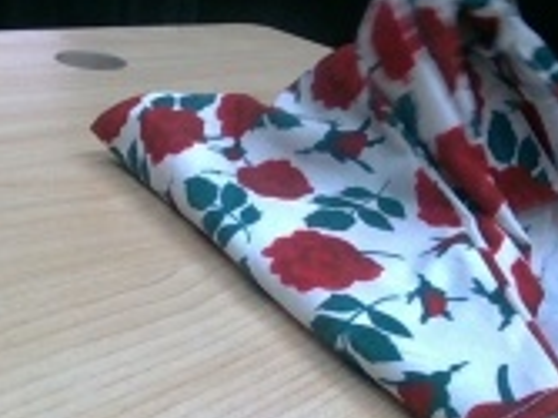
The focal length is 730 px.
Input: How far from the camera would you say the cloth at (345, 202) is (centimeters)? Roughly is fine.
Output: 29 cm
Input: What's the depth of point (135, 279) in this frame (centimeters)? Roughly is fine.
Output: 25 cm
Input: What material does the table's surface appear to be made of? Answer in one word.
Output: Wood
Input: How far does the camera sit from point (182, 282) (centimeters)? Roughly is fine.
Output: 25 cm
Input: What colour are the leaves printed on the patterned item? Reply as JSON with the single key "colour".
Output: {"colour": "green"}
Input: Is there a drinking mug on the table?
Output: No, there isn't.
